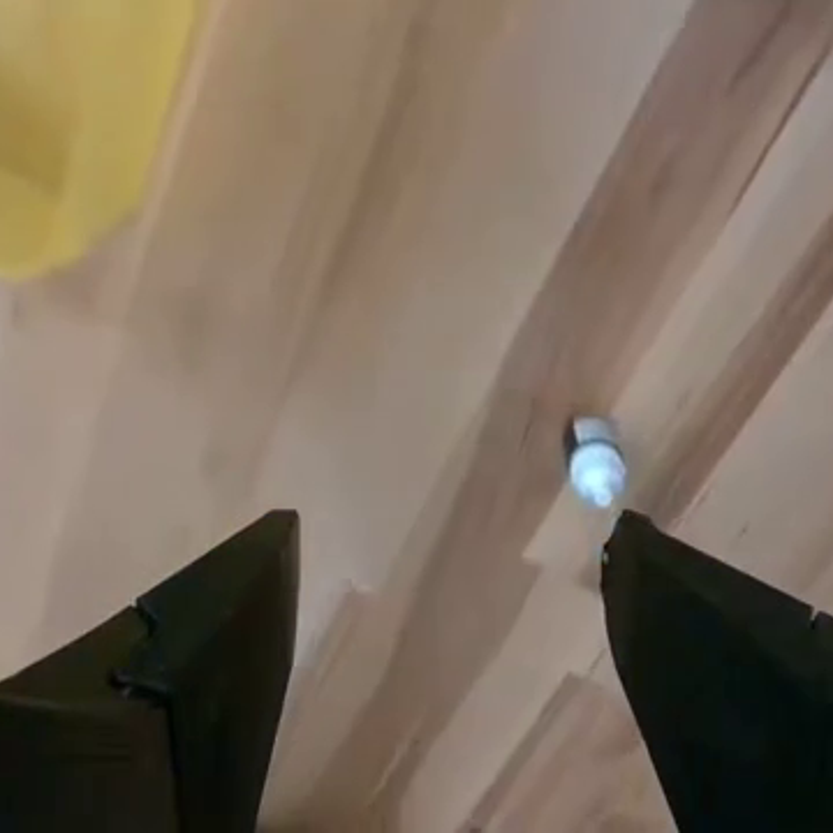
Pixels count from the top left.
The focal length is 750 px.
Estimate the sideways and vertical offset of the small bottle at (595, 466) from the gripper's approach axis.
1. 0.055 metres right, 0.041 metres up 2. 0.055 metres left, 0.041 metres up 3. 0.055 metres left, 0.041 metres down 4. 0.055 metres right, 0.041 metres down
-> 4
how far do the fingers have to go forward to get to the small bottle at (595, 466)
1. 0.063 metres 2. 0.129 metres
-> 2
